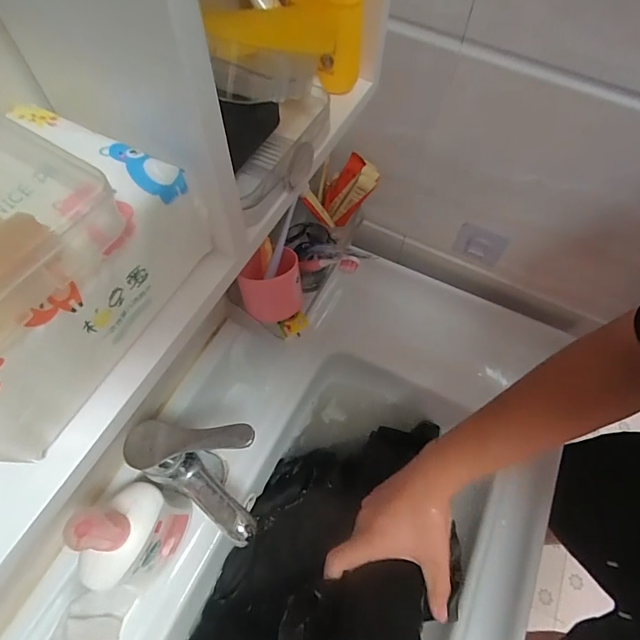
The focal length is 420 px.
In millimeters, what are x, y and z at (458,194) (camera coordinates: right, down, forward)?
(184, -167, 546)

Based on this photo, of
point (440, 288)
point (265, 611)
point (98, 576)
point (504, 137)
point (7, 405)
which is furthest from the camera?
point (440, 288)

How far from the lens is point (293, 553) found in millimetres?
567

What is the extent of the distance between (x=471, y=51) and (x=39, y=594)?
26.95 inches

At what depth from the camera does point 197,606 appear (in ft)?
1.765

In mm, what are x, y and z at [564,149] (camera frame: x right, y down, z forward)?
(261, -182, 432)

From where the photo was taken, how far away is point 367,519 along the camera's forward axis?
43.3 cm

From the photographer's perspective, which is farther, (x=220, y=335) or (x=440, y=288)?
(x=440, y=288)

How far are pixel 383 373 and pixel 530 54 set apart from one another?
44.0 centimetres

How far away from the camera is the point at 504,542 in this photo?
51.3 centimetres

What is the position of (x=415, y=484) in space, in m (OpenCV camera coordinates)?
(0.096, 0.165, 0.427)

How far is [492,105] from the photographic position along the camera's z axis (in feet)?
1.427

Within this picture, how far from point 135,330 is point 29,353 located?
0.061 m

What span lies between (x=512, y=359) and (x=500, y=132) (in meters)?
0.332

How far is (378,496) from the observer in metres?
0.446

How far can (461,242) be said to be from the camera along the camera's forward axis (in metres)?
0.615

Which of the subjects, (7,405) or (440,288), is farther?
(440,288)

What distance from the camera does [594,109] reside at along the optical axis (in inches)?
15.36

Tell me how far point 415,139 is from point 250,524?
1.557 feet

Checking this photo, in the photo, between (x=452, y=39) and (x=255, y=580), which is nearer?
(x=452, y=39)

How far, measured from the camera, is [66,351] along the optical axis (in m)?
0.200

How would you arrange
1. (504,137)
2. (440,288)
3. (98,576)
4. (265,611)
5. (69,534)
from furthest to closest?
(440,288)
(265,611)
(504,137)
(98,576)
(69,534)

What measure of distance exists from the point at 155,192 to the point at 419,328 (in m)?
0.523
